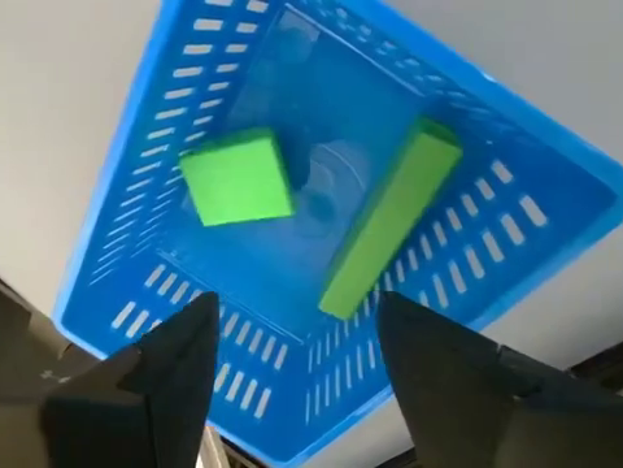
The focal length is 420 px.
A straight line from the green cube at [236, 178] to the long green cuboid at [387, 221] would be 0.05 m long.
Tip to tip, the long green cuboid measures about 0.08 m.
